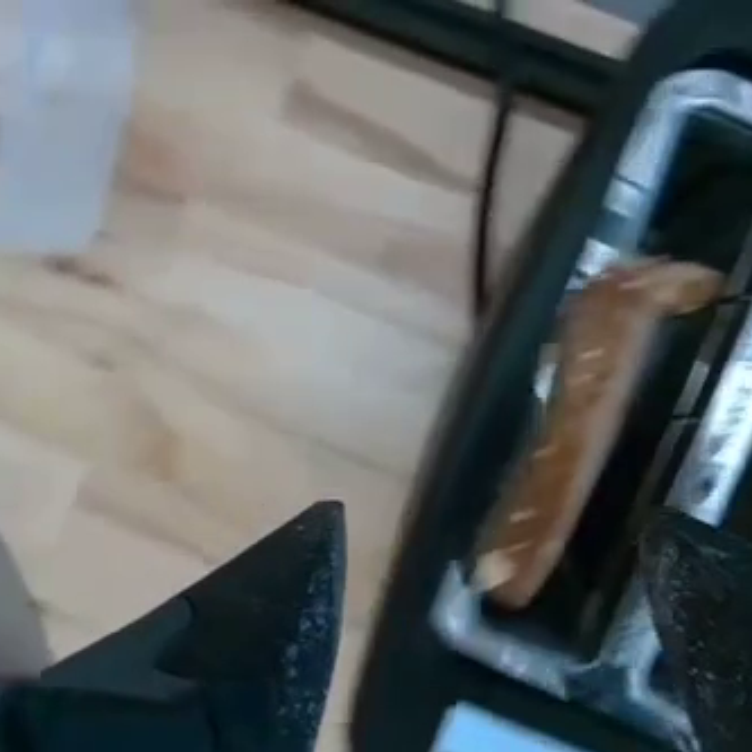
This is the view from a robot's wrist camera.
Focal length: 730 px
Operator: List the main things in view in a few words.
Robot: Toaster, bread slice, gripper fingers, dark cord, wood surface, pale object
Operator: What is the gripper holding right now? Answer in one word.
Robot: Nothing
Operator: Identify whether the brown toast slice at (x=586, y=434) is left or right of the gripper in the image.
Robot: Right.
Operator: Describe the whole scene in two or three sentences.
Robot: A black toaster with a metal-rimmed opening sits on a light wood surface, with a slice of bread standing in one slot. Two dark gripper fingers reach in from the bottom of the view. A dark cord and a pale object are also visible, and the picture is somewhat blurry.
